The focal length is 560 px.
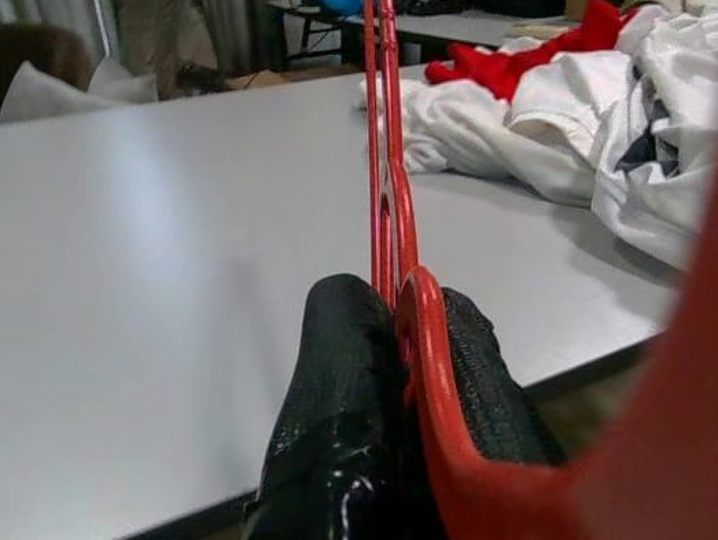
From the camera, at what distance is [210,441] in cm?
22.6

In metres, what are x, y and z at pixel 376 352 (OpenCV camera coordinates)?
(0.002, 0.010, 0.070)

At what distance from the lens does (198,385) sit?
0.837 ft

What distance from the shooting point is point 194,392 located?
0.826 ft

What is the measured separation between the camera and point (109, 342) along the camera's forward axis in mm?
286

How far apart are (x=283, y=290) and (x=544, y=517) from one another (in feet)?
0.888

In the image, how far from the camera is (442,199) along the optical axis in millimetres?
412

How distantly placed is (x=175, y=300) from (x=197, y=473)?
0.417 feet

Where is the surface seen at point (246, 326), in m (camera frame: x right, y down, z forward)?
(-0.059, 0.030, 0.292)

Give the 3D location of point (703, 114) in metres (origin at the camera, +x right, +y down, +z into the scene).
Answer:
(0.212, -0.096, 0.340)

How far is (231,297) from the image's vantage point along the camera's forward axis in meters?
0.316

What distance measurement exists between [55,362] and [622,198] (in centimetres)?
32.5

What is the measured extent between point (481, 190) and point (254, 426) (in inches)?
10.52

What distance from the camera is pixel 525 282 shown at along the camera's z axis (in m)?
0.316

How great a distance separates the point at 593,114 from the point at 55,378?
395 millimetres

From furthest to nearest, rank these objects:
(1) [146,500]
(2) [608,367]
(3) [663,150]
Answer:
(3) [663,150] → (2) [608,367] → (1) [146,500]

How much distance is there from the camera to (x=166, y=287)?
32.9cm

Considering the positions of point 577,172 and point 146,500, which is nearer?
point 146,500

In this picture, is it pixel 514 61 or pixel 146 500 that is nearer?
pixel 146 500

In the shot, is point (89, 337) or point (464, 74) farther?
point (464, 74)

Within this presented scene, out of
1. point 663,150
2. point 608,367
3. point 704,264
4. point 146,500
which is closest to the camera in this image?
point 704,264

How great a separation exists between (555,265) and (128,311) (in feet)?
0.815

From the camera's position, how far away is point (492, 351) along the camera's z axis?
0.072 m
